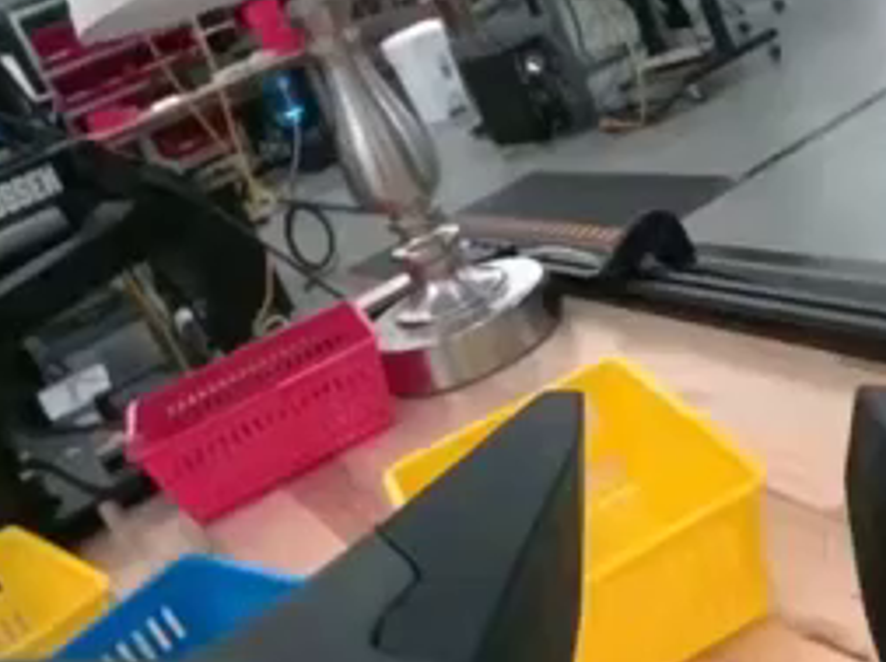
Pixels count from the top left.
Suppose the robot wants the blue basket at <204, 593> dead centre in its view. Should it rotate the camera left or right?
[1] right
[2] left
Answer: 2
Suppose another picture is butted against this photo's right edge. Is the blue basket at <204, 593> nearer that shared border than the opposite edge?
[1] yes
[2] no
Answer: 2
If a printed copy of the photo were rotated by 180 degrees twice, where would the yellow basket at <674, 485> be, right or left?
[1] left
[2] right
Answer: 2
